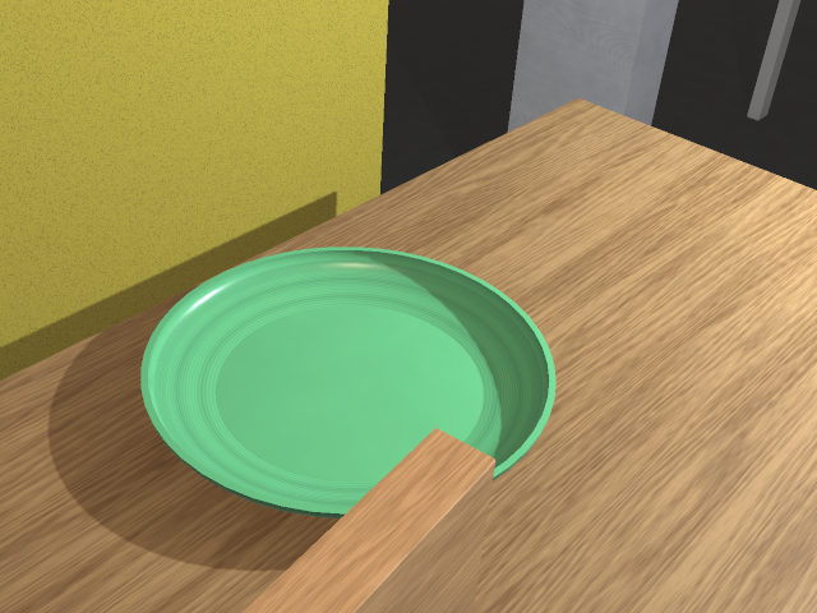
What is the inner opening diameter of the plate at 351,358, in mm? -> roughly 211 millimeters
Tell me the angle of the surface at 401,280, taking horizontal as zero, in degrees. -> roughly 25°
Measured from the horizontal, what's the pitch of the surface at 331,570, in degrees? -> roughly 0°
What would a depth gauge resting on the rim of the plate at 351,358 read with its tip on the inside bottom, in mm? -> roughly 18 millimeters
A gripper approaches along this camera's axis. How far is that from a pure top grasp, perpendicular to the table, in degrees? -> roughly 54°
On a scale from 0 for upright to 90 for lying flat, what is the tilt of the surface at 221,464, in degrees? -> roughly 68°
